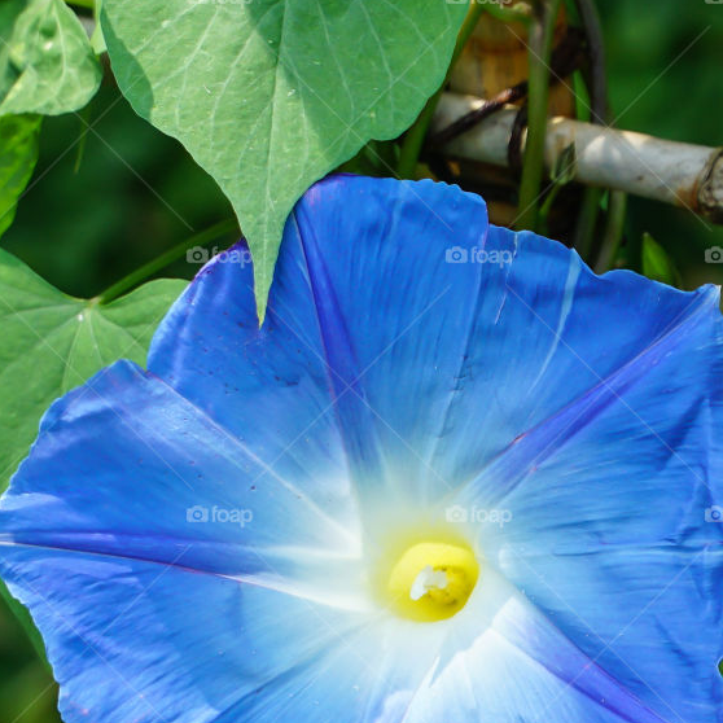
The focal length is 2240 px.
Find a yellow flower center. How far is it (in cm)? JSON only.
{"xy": [432, 581], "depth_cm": 23.6}
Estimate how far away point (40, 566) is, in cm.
22.0
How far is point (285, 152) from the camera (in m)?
0.215
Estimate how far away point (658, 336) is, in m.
0.215
